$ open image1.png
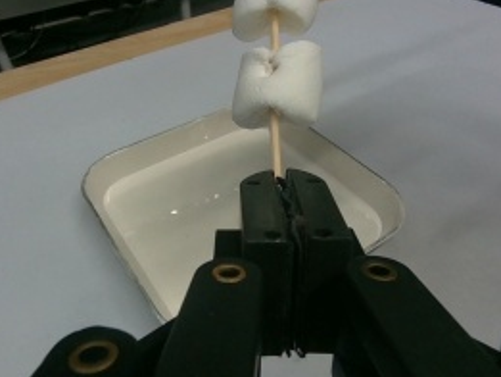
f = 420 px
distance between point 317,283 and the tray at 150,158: 22.2 cm.
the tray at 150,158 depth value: 28.1 cm.
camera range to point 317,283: 7.7 cm.
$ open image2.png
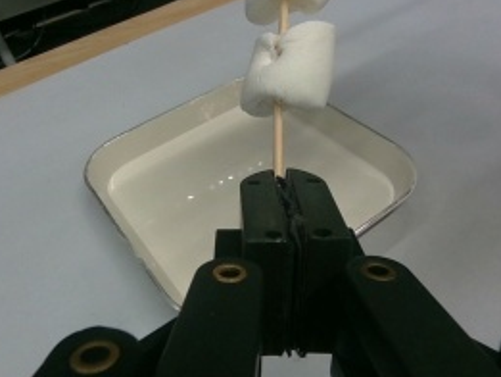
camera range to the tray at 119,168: 26.5 cm.
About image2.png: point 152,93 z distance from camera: 33.1 cm.
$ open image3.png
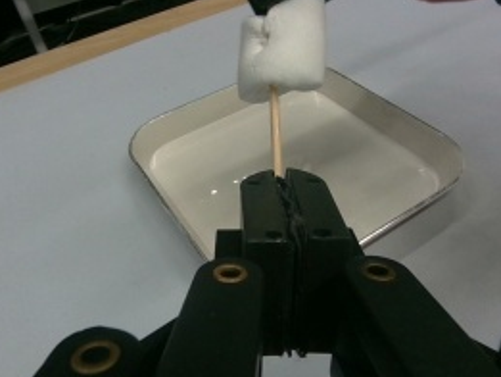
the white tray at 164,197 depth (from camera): 22.2 cm.
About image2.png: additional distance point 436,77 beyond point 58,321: 11.2 cm.
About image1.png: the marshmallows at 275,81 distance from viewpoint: 9.6 cm.
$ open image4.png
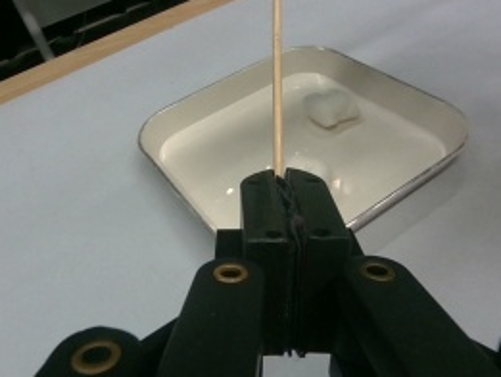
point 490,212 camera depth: 20.2 cm.
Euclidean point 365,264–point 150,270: 15.3 cm.
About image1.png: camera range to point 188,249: 23.2 cm.
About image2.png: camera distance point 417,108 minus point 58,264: 6.5 cm.
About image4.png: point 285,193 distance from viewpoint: 9.9 cm.
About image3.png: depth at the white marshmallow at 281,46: 10.3 cm.
